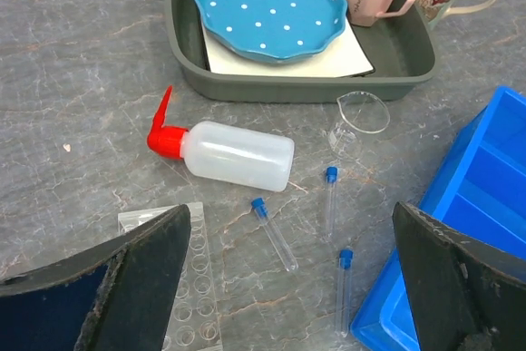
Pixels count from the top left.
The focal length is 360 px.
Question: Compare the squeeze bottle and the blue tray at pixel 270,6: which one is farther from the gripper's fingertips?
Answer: The blue tray

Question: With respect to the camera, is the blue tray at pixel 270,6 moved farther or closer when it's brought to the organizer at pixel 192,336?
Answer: Closer

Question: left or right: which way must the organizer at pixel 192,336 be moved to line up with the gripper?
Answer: Right

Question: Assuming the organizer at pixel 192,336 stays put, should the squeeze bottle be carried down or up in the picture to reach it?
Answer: Down

